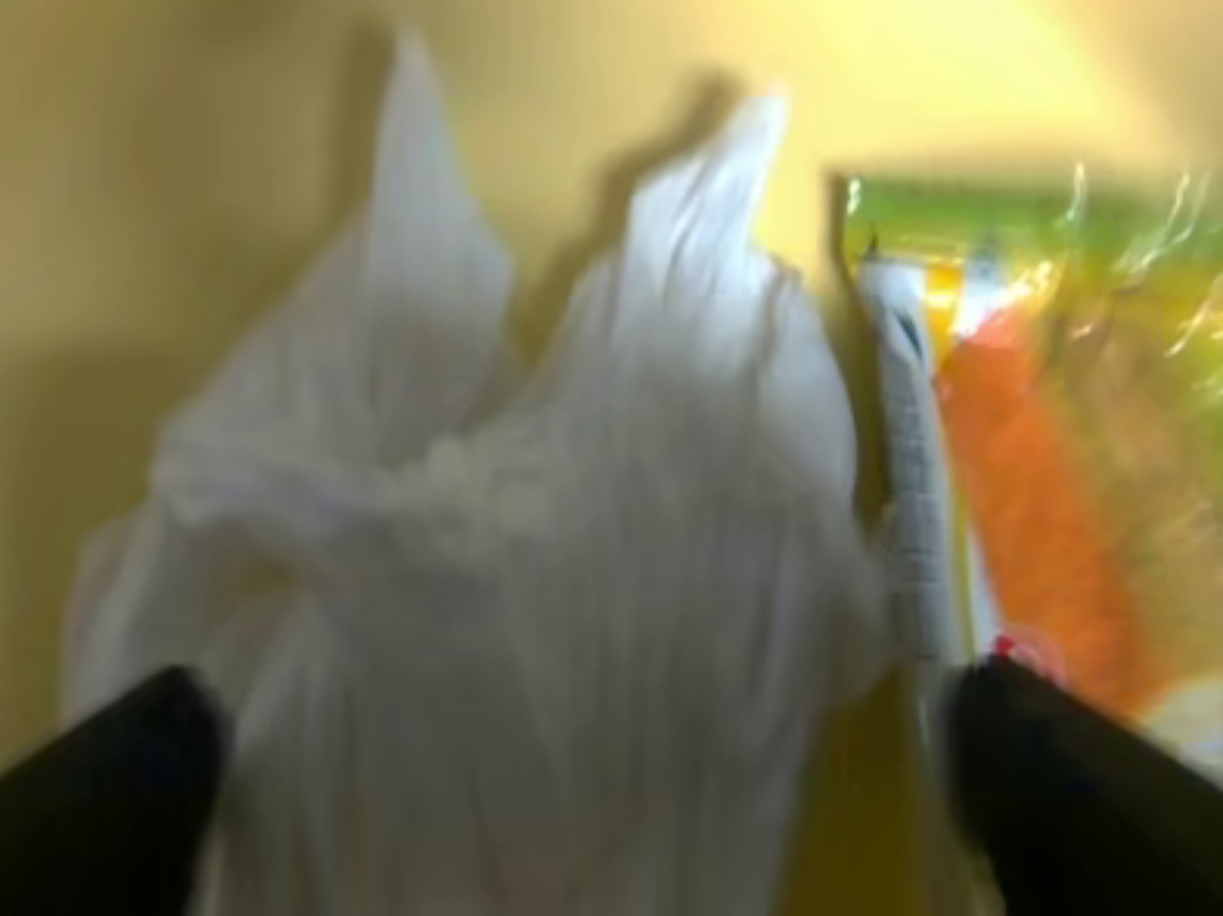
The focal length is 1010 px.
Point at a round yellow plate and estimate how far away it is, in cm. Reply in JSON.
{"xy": [41, 203], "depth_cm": 12.0}
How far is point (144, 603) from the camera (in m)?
0.10
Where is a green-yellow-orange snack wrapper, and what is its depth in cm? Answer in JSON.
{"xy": [1097, 451], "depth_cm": 11.9}
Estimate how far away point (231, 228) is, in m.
0.13
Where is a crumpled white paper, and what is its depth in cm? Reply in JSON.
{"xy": [507, 544], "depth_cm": 10.1}
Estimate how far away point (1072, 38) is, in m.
0.13
